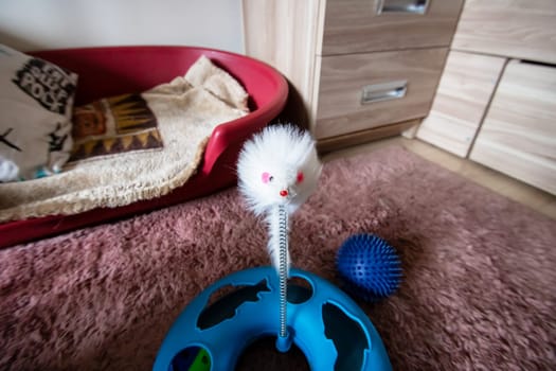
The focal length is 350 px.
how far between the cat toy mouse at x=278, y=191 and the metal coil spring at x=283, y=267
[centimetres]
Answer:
9.5 centimeters
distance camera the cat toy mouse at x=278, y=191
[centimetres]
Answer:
34.5 centimeters
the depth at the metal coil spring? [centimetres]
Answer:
38.8 centimeters
